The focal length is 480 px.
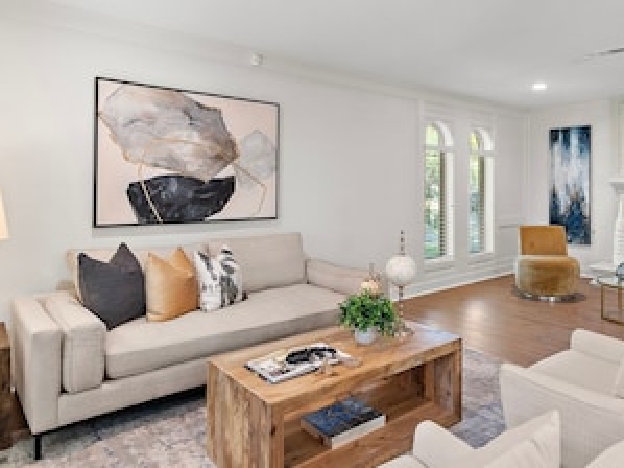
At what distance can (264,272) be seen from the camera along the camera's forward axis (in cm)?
401

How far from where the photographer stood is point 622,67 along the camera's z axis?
4.12 m

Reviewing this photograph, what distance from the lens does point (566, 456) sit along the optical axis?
175cm

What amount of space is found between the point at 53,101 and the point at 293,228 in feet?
6.87

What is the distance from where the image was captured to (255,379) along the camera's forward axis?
2290 millimetres

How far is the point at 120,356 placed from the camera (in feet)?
9.17

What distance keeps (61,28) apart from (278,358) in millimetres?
2622

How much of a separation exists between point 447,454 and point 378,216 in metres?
3.86

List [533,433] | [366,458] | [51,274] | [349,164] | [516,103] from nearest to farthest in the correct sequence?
[533,433] → [366,458] → [51,274] → [349,164] → [516,103]

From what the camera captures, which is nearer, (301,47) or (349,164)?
(301,47)

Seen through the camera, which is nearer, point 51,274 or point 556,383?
point 556,383

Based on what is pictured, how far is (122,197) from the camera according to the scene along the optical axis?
3.68 meters

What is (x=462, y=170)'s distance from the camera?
19.7ft

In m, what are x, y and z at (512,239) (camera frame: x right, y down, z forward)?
(2.99, 0.04, 6.71)

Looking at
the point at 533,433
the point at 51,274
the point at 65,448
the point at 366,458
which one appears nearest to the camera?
the point at 533,433

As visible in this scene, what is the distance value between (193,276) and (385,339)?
1384mm

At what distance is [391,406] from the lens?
2.74m

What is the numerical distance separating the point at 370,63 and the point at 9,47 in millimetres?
2737

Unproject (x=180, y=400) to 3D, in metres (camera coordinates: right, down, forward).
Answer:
(-0.74, 0.97, 3.24)

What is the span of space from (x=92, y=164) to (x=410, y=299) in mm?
3411

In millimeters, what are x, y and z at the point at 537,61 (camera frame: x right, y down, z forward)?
(2131, -1620, 4065)

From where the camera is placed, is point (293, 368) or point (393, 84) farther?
point (393, 84)

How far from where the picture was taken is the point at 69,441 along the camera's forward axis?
2.83 metres
